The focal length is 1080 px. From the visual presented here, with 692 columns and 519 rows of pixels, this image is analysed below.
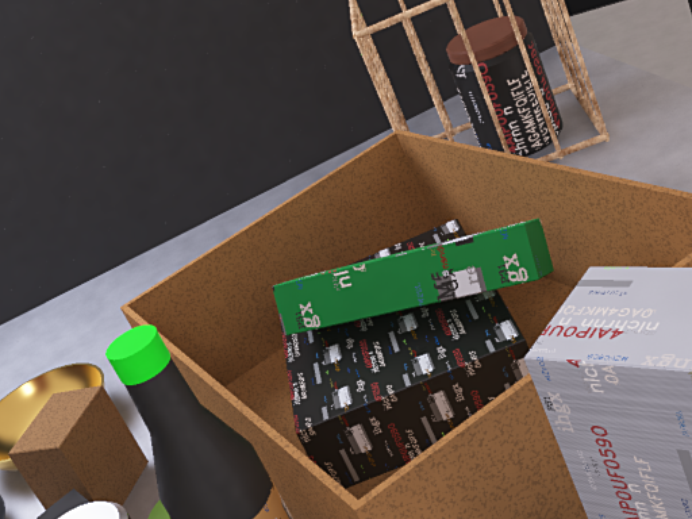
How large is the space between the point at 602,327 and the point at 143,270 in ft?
2.850

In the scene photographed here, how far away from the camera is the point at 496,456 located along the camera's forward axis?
594 millimetres

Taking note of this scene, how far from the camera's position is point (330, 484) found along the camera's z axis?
0.582 m

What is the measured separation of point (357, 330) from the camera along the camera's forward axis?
82.7cm

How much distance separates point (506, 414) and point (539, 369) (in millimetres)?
123

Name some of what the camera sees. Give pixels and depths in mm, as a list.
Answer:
- box [415, 277]: 773 mm
- bottle [212, 479]: 576 mm
- jar [504, 87]: 1081 mm

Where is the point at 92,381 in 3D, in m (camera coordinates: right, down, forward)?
(-0.242, 0.117, 1.016)

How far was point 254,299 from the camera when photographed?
0.949 meters

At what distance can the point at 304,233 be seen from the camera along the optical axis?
0.959 meters

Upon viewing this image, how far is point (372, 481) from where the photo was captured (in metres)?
0.763

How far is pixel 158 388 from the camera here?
0.561 metres

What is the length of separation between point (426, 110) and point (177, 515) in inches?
33.38

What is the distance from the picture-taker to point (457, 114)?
1.295 m

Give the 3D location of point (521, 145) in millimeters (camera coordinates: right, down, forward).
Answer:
(177, -116, 1109)
